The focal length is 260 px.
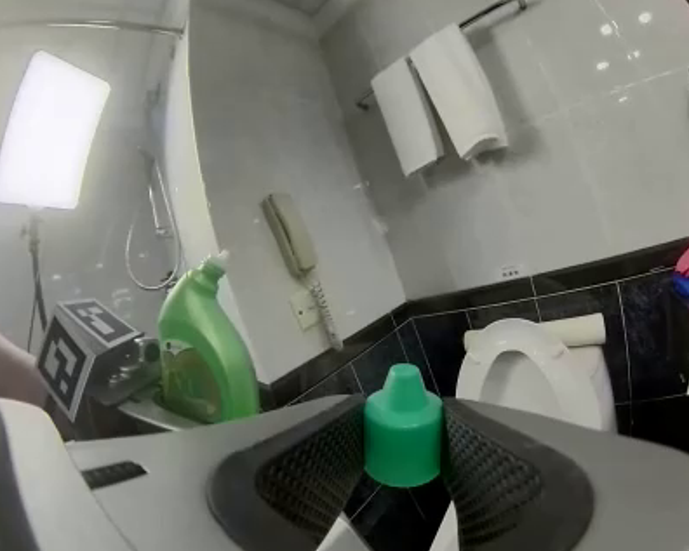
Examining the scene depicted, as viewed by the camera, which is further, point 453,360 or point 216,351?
point 453,360

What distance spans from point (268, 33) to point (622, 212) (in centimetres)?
130.7

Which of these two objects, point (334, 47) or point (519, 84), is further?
point (334, 47)

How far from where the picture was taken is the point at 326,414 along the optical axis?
92 millimetres

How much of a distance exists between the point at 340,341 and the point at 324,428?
62.1 centimetres

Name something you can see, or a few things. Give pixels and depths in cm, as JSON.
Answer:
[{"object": "cap", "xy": [402, 426], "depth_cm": 9.2}]

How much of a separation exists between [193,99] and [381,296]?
0.82m

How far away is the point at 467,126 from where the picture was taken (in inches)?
21.69

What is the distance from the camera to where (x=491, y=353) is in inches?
21.47

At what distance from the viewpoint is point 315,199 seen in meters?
0.81

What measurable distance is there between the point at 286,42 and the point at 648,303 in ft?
4.91

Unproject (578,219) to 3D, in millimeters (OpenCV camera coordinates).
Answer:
(589, -139, 497)

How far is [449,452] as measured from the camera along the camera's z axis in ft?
0.28

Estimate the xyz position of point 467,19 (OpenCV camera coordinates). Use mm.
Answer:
(301, -717, 491)

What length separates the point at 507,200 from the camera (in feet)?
2.05

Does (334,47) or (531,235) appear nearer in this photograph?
(531,235)

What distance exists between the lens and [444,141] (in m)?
0.71

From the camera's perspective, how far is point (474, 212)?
27.70 inches
